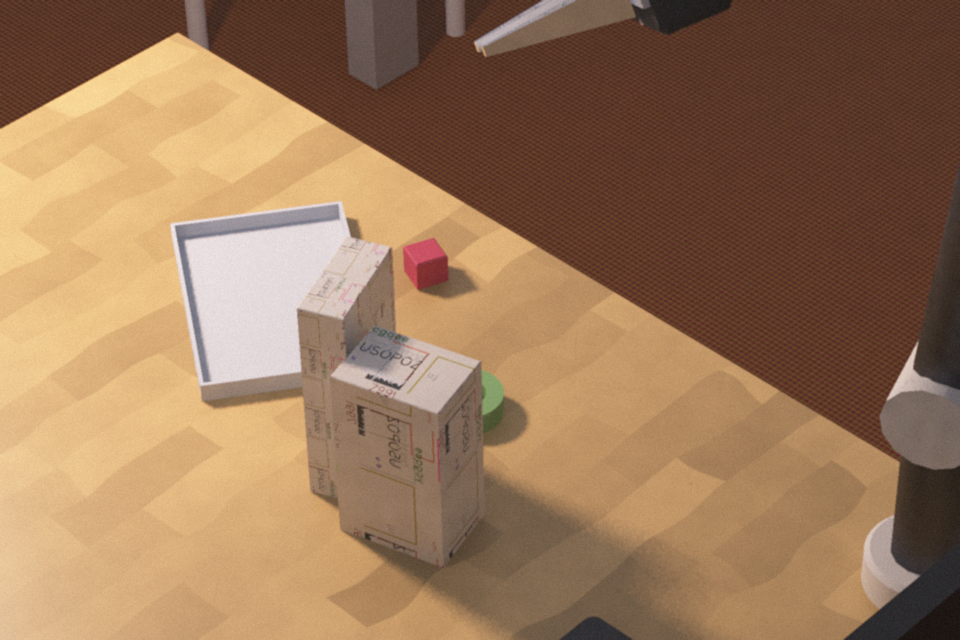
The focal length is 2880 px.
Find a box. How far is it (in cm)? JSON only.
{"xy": [409, 445], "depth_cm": 207.9}
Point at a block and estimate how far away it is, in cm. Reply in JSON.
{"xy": [425, 263], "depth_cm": 237.6}
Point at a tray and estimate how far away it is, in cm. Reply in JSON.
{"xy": [252, 292], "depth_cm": 238.9}
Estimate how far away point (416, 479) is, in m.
2.097
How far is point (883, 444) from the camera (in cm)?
356.9
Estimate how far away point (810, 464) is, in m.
2.223
